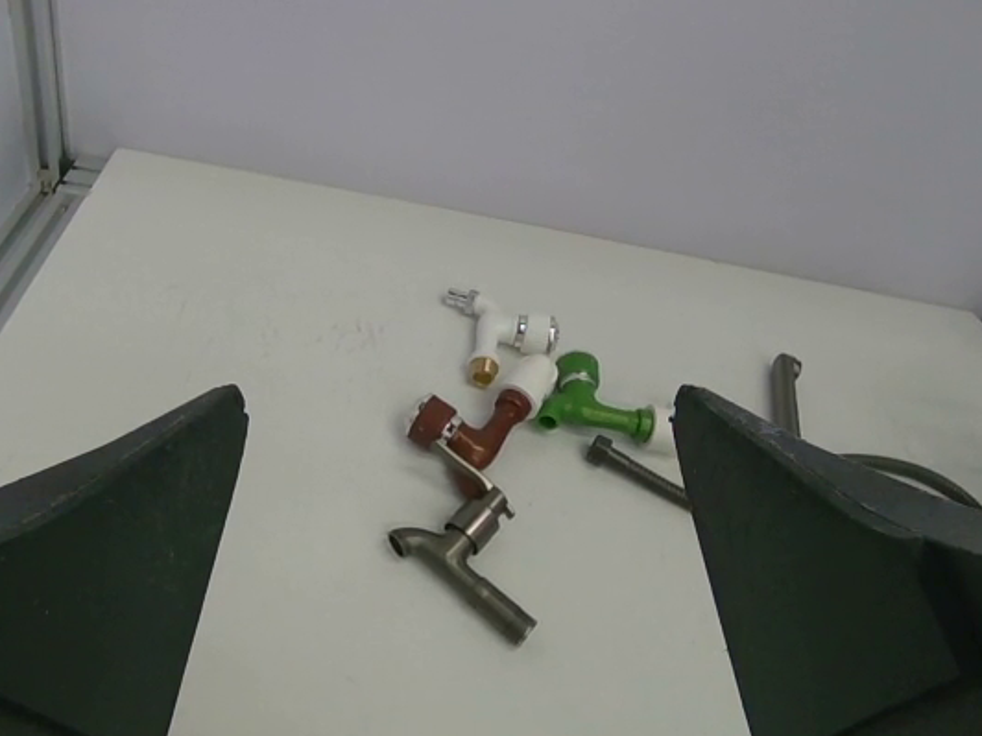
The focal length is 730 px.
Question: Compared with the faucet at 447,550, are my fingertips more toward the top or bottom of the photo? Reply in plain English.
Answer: The fingertips are closer to the top edge than the faucet at 447,550.

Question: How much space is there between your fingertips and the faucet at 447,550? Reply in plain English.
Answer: About 13.3 inches.

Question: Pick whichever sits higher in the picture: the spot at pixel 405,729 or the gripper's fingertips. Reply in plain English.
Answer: The gripper's fingertips are higher in the picture.

